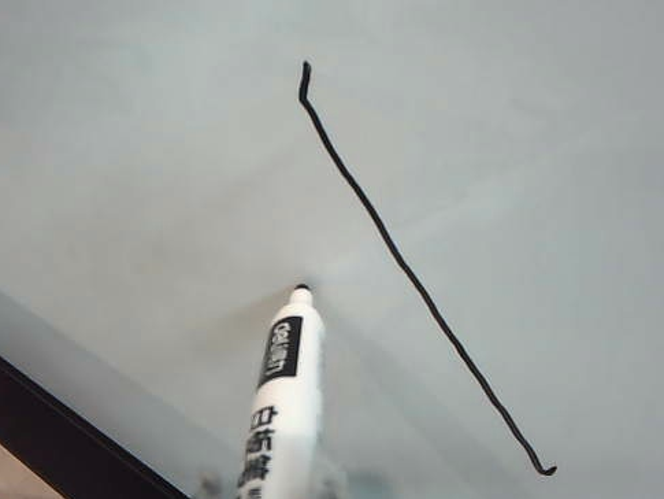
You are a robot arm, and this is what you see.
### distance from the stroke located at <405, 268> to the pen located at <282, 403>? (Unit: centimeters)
7

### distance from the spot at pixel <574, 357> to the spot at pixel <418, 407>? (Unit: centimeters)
6

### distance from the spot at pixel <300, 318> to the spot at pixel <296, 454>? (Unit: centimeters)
5

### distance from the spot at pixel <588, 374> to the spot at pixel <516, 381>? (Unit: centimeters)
2

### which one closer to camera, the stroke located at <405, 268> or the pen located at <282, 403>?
pen

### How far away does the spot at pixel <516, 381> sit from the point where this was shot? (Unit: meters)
0.17

